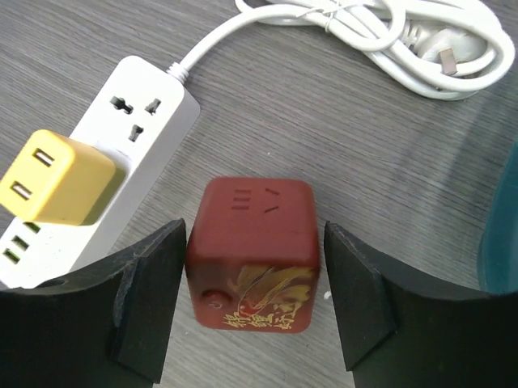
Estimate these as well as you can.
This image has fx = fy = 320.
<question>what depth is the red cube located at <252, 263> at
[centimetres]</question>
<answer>I'd estimate 11.9 cm.</answer>
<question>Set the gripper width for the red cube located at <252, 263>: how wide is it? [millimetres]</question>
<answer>Looks like 51 mm.</answer>
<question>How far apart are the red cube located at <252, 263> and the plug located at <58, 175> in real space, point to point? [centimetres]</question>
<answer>9.7 cm or so.</answer>
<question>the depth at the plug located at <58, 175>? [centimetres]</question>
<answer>14.1 cm.</answer>
